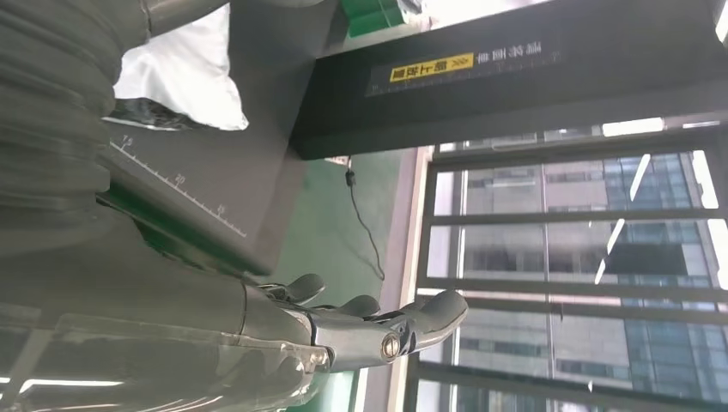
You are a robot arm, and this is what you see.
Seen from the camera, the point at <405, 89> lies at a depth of 40 cm.
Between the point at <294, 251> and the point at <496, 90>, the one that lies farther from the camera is the point at <294, 251>.
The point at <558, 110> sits 32 cm from the camera.
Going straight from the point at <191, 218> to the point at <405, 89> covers 25 cm.
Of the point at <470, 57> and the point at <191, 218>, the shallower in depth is the point at <191, 218>.
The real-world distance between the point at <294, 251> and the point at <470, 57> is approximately 32 cm.
